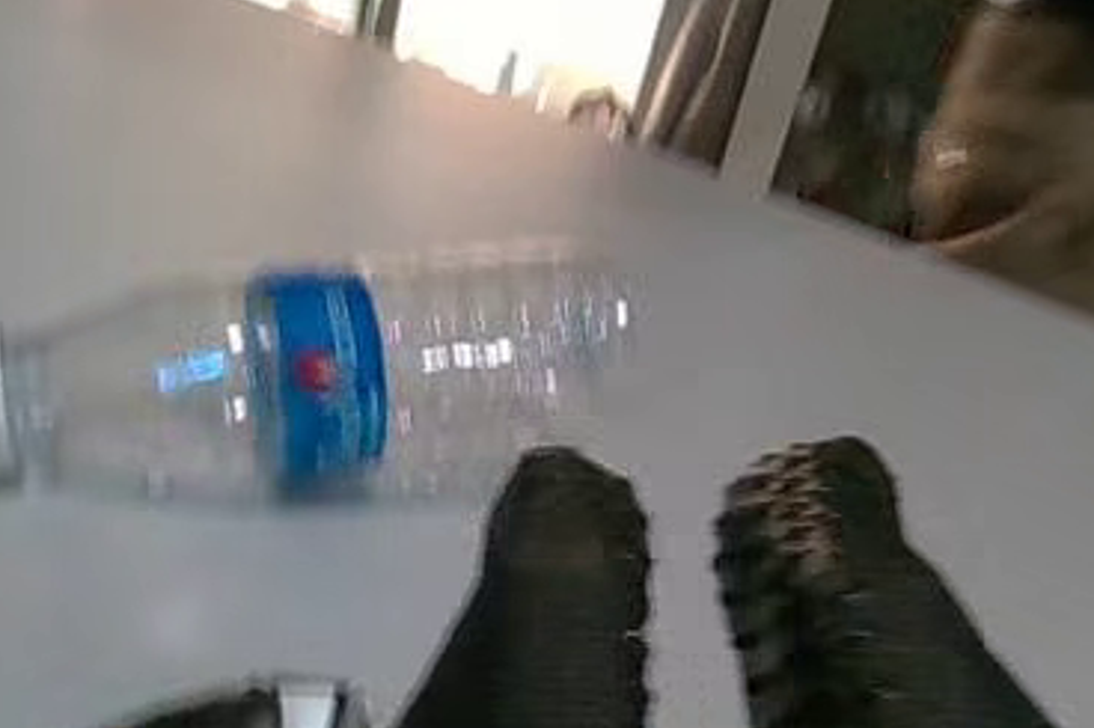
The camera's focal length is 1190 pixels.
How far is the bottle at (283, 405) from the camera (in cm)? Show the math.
True size: about 5.3 cm
Edge pixels: (271, 271), (293, 498)
Size in pixels = sqrt((293 - 271)^2 + (498 - 271)^2) = 228 px
Depth = focal length * true size / size in pixels = 1190 * 5.3 / 228 = 27.7 cm
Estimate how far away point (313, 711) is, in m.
0.189
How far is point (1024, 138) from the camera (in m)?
0.873
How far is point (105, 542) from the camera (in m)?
0.250
